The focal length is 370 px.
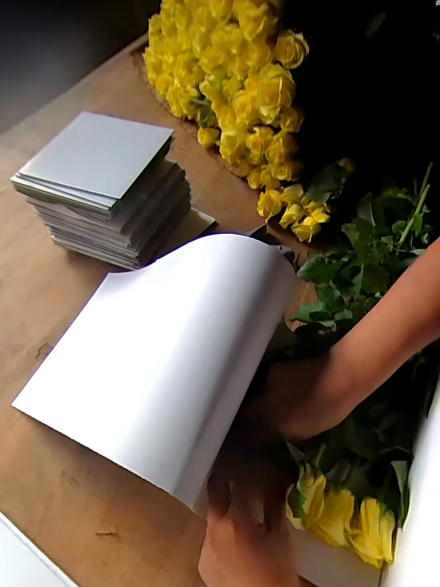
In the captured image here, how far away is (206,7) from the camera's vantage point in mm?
608

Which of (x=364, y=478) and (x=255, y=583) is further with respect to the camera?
(x=364, y=478)

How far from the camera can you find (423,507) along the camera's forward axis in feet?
0.87

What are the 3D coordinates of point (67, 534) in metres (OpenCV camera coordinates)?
(-0.150, 0.237, 0.365)

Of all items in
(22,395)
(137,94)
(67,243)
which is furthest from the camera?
(137,94)

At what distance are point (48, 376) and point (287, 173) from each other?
44.3cm

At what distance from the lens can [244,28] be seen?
52.6cm

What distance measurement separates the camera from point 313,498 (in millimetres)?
308

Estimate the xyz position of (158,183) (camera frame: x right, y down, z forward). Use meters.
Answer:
(-0.091, -0.163, 0.554)

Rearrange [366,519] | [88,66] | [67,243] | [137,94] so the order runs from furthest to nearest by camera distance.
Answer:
[88,66]
[137,94]
[67,243]
[366,519]

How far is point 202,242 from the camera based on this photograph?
1.211 feet

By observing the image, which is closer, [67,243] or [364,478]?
[364,478]

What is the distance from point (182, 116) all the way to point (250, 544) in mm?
781

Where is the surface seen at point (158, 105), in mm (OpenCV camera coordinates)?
(-140, -427, 850)

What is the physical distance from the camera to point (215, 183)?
669mm

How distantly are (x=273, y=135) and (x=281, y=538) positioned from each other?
1.707 feet

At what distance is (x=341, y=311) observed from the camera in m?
0.44

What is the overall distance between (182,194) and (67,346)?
0.944 ft

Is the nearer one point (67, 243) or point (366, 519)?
point (366, 519)

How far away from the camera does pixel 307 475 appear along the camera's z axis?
0.32 metres

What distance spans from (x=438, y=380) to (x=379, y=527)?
0.13 metres

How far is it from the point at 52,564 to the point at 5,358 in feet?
0.81

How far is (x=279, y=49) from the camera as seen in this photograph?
0.52m
